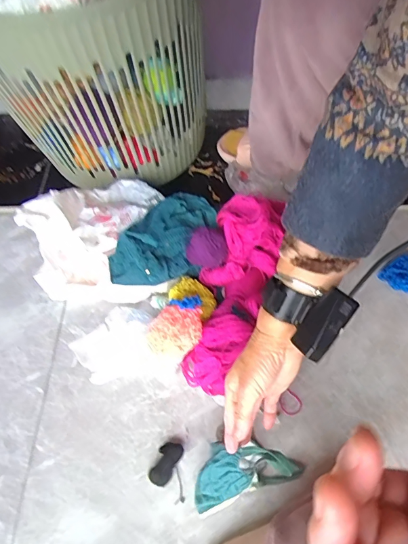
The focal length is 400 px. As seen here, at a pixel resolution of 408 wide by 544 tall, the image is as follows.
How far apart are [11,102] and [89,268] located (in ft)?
0.928

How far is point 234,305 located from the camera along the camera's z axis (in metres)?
0.633

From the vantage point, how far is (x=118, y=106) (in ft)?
2.085

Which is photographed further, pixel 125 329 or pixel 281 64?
pixel 125 329

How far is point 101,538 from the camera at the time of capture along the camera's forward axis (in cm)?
55.9

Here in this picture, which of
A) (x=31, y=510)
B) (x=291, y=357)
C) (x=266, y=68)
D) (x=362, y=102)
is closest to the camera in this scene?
(x=362, y=102)

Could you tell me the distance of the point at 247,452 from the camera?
46.2 cm

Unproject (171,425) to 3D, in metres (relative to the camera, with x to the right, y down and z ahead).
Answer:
(-0.049, 0.240, 0.619)

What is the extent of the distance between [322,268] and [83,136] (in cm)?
48.8

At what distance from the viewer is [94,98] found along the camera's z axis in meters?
0.626

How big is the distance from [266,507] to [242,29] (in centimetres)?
133.8

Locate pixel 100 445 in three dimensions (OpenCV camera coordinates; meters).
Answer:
(-0.158, 0.268, 0.618)

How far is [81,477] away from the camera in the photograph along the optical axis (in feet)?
1.968

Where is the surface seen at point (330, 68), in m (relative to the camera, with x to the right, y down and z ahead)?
(0.124, -0.198, 0.392)

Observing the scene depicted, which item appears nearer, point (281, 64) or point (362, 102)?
point (362, 102)

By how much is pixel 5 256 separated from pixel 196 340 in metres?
0.462

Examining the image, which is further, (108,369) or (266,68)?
(108,369)

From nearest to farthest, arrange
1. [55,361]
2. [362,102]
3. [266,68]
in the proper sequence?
1. [362,102]
2. [266,68]
3. [55,361]

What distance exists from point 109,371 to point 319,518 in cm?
56.5

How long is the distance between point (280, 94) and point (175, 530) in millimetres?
598

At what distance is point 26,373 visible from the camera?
0.688 m

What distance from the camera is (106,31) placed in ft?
1.711

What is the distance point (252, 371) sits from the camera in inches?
16.17
